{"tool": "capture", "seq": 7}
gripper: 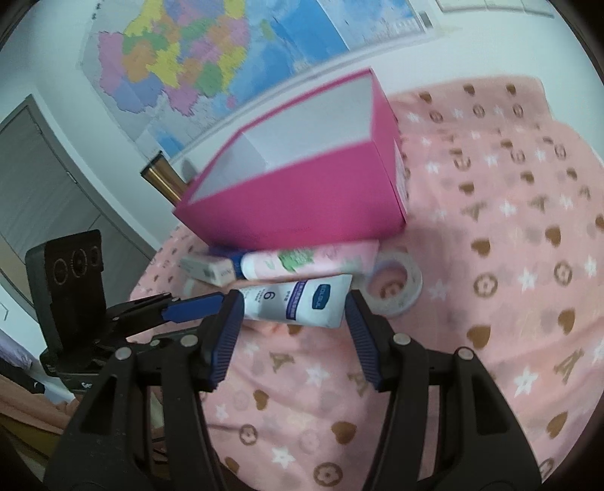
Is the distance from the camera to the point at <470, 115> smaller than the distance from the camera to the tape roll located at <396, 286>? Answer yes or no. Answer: no
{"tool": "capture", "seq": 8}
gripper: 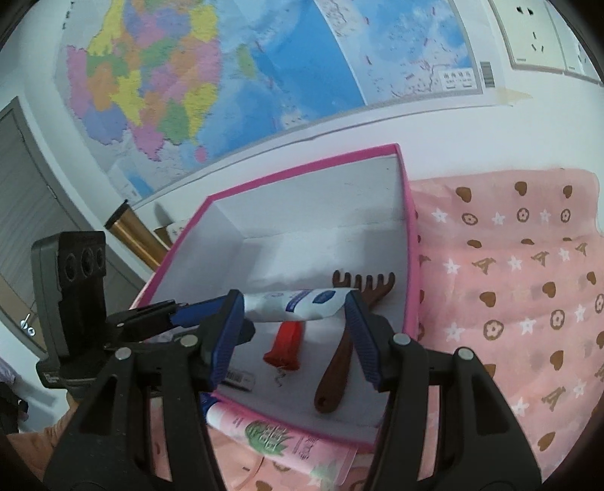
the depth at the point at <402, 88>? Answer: Depth: 17.7 centimetres.
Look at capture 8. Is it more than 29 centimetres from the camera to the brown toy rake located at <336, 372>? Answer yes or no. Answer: no
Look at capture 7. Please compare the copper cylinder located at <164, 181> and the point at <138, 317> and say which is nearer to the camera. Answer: The point at <138, 317> sits closer.
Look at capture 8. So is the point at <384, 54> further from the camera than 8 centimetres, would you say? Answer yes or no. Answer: yes
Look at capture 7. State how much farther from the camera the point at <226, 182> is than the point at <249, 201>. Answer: Roughly 17.1 centimetres.
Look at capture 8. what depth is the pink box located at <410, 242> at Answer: Around 12.7 centimetres.
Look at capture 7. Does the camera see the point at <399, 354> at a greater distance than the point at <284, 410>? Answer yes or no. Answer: no
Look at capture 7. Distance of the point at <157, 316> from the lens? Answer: Depth: 17.1 centimetres.
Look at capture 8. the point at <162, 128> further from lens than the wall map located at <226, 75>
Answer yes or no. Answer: yes
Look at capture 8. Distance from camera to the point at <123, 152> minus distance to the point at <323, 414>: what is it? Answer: About 28.3 centimetres further away.
